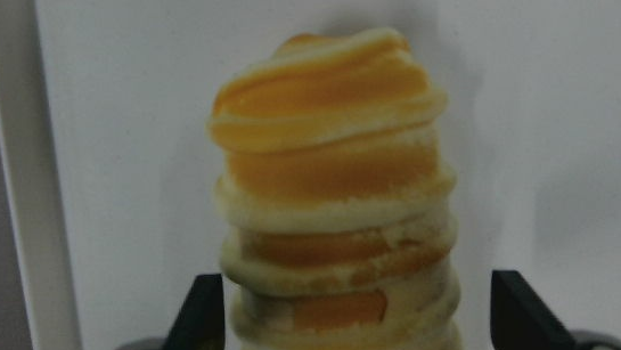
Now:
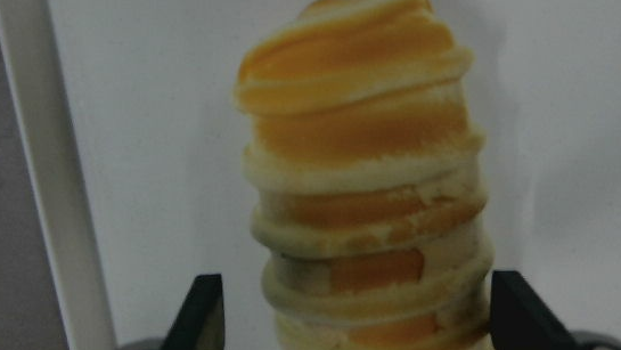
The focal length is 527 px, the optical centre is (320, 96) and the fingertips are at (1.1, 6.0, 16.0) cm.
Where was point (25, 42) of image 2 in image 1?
[10, 53]
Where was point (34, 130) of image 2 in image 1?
[13, 140]
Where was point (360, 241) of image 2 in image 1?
[324, 282]
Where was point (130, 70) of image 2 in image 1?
[113, 87]
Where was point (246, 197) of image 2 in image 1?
[219, 222]
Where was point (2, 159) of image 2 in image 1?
out of view
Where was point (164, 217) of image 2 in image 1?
[137, 234]
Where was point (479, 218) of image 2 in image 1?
[445, 260]
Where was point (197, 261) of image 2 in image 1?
[167, 279]
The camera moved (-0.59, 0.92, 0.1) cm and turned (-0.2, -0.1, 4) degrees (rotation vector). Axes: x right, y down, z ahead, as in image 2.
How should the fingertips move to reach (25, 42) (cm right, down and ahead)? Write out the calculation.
In image 1: (10, 53)
Lens distortion: small
Corrected for the turn = (10, 53) rotated by (0.2, 0.1, -4) degrees = (9, 73)
Parallax in y = 73 - 42 = 31 px
Pixels from centre = 73 - 96 = -23 px
Depth = (focal length * move down - pixels from centre * move ahead) / parallax = (527 * 0.92 - (-23) * 0.1) / 31 = (484.84 - (-2.3)) / 31 = 487.14 / 31 = 15.7 cm
Right of the camera = (x - centre x) * depth / focal length = (25 - 320) * 15.7 / 527 = -8.8 cm
Down from the camera = (y - centre y) * depth / focal length = (42 - 96) * 15.7 / 527 = -1.6 cm
From the fingertips = (right, down, depth) - fingertips = (-8.8, -1.6, 15.7) - (1.1, 6.0, 16.0) = (-9.9, -7.6, -0.3) cm
Between the fingers? no
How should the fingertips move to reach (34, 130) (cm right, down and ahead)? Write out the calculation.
In image 1: (13, 140)
Lens distortion: small
Corrected for the turn = (13, 140) rotated by (0.2, 0.1, -4) degrees = (18, 159)
Parallax in y = 159 - 130 = 29 px
Pixels from centre = 159 - 96 = 63 px
Depth = (focal length * move down - pixels from centre * move ahead) / parallax = (527 * 0.92 - 63 * 0.1) / 29 = (484.84 - 6.3) / 29 = 478.54 / 29 = 16.5 cm
Right of the camera = (x - centre x) * depth / focal length = (34 - 320) * 16.5 / 527 = -9.0 cm
Down from the camera = (y - centre y) * depth / focal length = (130 - 96) * 16.5 / 527 = 1.1 cm
From the fingertips = (right, down, depth) - fingertips = (-9.0, 1.1, 16.5) - (1.1, 6.0, 16.0) = (-10.1, -4.9, 0.5) cm
Between the fingers? no
